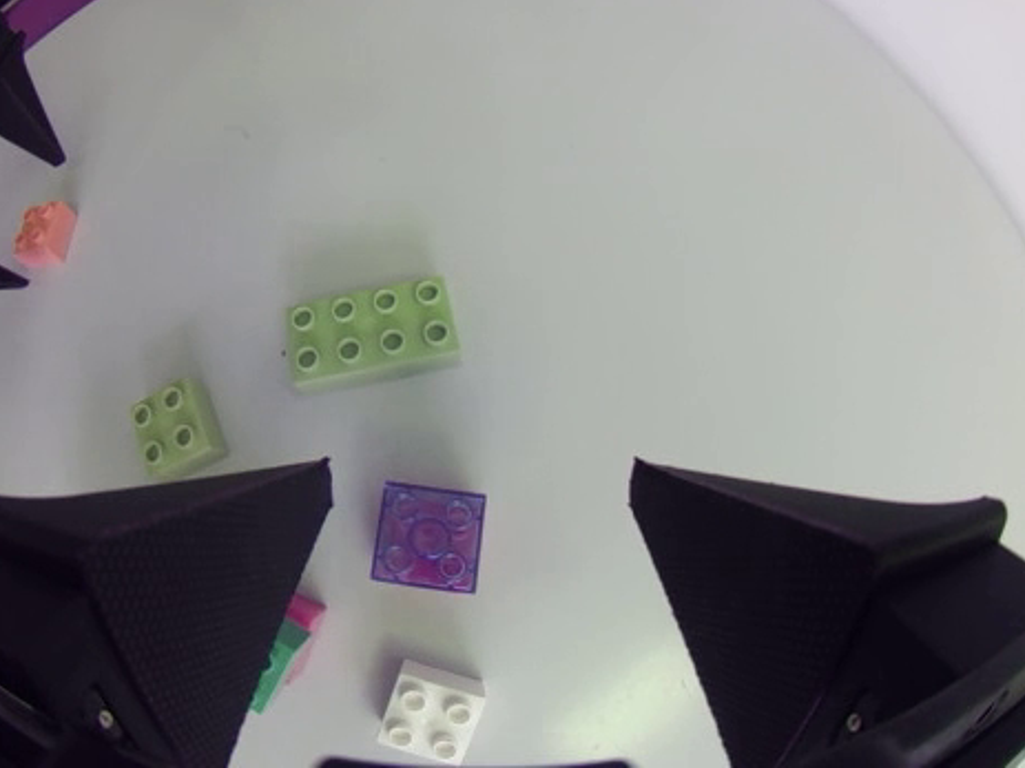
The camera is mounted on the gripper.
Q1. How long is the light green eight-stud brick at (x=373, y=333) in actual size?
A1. About 2.5 inches.

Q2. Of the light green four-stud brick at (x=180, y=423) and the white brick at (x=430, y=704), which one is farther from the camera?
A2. The light green four-stud brick, it's more distant.

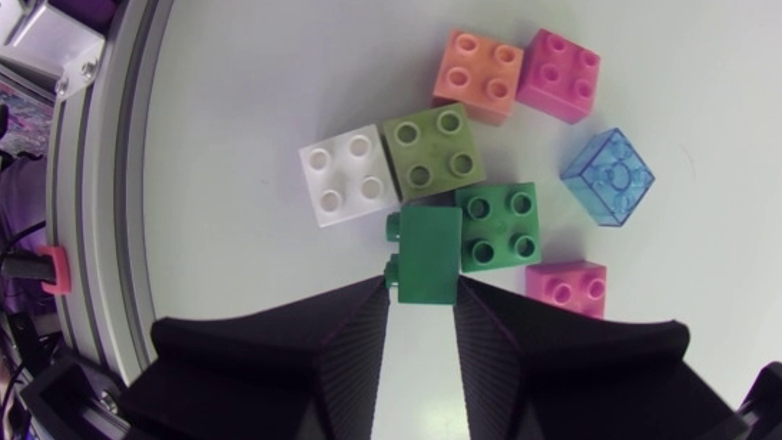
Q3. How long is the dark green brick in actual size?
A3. About 1.2 inches.

